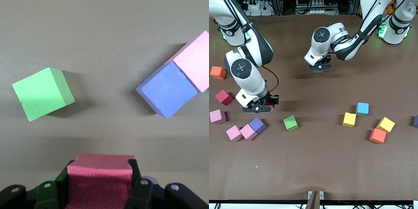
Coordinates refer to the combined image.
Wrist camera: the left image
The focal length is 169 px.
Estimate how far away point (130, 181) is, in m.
0.121
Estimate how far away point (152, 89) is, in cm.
23.5
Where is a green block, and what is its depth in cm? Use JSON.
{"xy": [43, 93], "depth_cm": 23.3}
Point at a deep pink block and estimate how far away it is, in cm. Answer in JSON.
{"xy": [99, 181], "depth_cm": 12.0}
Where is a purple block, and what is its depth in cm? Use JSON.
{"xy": [168, 89], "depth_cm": 23.5}
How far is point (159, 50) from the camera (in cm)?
28.5
